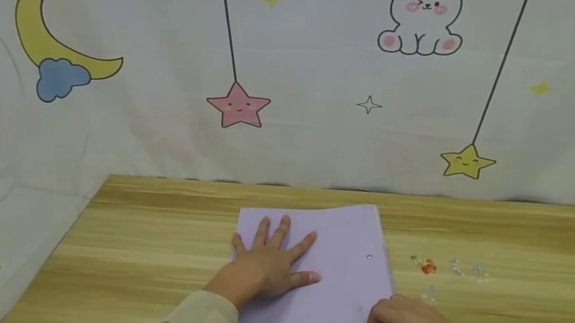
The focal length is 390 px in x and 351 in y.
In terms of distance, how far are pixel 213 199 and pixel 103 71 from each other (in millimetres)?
317

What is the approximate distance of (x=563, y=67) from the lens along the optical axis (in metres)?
0.530

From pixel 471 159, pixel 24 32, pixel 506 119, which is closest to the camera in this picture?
pixel 24 32

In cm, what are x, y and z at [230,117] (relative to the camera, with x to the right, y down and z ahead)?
(-9.7, -8.3, 66.0)

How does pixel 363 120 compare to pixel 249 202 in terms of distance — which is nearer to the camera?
pixel 363 120

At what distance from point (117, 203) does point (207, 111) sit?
0.872ft

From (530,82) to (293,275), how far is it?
1.520 ft

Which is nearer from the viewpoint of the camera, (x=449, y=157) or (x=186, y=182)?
(x=449, y=157)

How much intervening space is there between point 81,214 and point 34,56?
0.314m

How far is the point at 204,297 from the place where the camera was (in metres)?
0.457

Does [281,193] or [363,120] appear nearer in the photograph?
[363,120]

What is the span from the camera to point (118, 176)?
0.787m

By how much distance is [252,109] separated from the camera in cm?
64.5

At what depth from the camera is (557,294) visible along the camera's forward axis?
595 mm

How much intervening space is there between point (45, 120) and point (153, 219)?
254 millimetres

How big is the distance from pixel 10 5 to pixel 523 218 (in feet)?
2.903

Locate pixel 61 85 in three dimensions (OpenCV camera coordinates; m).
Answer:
(-0.368, -0.138, 0.622)

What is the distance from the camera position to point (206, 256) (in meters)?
0.651

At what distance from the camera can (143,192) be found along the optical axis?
75.5 cm

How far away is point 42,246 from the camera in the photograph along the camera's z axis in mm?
626

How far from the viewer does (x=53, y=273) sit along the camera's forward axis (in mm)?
615

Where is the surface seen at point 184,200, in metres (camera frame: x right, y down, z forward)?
(-0.193, 0.079, 0.745)

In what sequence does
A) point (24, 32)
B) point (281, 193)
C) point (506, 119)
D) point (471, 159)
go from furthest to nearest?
point (281, 193) > point (471, 159) > point (506, 119) > point (24, 32)
